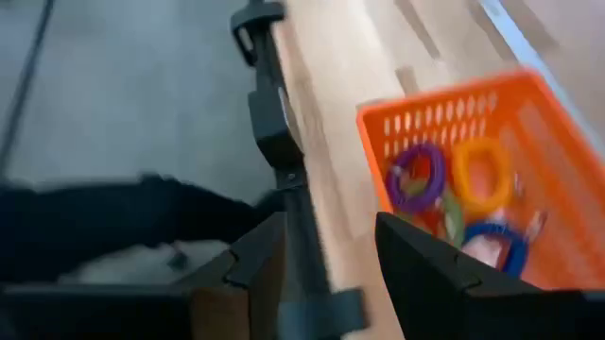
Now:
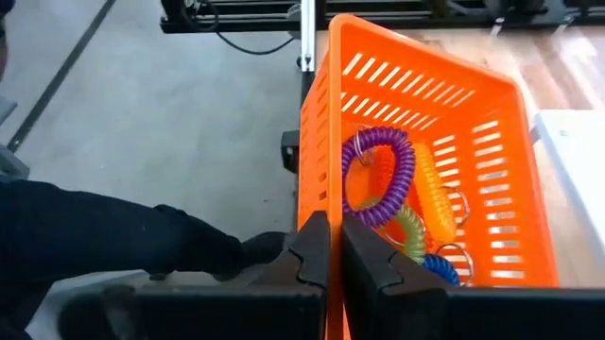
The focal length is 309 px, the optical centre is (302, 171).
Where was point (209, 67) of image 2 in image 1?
[168, 46]
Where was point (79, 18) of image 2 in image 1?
[21, 36]
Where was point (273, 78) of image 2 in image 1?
hidden
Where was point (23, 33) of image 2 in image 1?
out of view
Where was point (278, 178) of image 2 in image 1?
hidden
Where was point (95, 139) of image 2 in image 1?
[76, 151]
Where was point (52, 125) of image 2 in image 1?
[29, 150]
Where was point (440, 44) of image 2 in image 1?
out of view
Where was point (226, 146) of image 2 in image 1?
[208, 119]
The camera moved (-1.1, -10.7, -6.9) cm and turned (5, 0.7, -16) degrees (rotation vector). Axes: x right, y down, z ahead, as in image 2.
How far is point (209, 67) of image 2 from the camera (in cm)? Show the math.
Match in image 1: (168, 46)
Lens distortion: small
Corrected for the turn = (168, 46) rotated by (-5, -0.7, 16) degrees = (203, 44)
Shift in y = 44 - 67 = -23 px
Pixels from centre = 44 - 171 = -127 px
Depth = (focal length * move down - pixels from centre * move ahead) / shift = (309 * (-10.7) - (-127) * (-6.9)) / (-23) = (-3306.3 - 876.3) / (-23) = -4182.6 / (-23) = 181.9 cm
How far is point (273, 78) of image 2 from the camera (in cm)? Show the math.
Match in image 1: hidden, so can't triangulate
Depth by eye: about 172.6 cm
